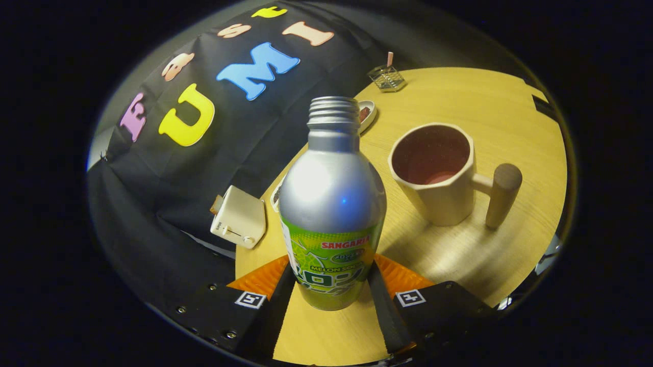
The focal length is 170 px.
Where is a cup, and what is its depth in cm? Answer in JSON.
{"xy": [443, 198], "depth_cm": 11.1}
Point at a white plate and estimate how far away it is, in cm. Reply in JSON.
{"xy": [363, 103], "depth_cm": 45.8}
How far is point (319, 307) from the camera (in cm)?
12.5
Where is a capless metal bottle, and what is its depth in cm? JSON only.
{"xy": [332, 194], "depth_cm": 7.6}
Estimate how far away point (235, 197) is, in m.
0.45
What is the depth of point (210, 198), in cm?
67.2
